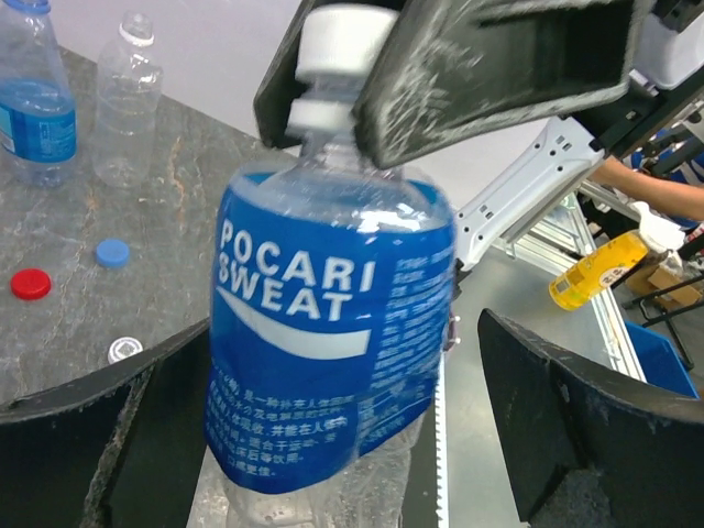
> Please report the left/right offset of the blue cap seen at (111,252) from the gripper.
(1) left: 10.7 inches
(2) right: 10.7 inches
(1)
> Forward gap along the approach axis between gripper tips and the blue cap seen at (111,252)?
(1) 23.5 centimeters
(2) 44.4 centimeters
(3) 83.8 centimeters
(1)
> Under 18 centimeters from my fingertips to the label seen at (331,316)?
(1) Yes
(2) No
(1)
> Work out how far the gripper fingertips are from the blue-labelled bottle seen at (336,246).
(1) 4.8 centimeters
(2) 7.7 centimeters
(2)
